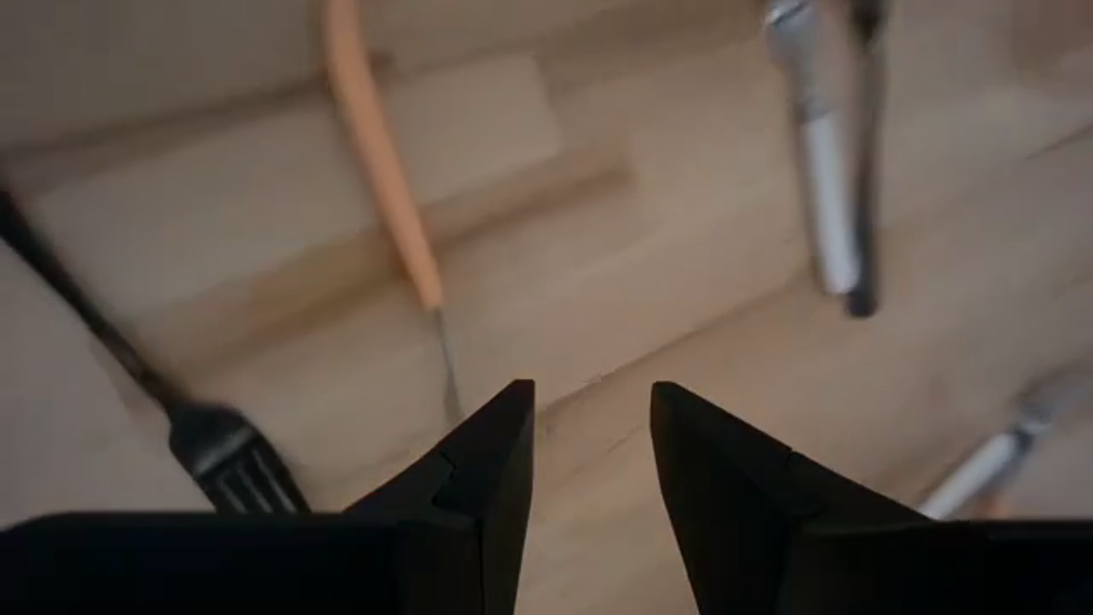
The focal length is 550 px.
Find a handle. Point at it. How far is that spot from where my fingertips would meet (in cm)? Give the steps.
Where the fingertips would meet: at (601, 409), depth ≈ 11.0 cm
Handle: at (825, 171), depth ≈ 27.3 cm
Ahead = object depth − fingertip depth = 27.3 − 11.0 = 16.3 cm
Right of the fingertips ≈ 12.7 cm
Down from the fingertips ≈ -8.9 cm
Total distance = √(ahead² + right² + down²) = √(16.3² + 12.7² + (-8.9)²) = 22.5 cm
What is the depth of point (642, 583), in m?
0.262
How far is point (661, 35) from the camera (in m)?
0.233
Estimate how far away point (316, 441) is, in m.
0.201
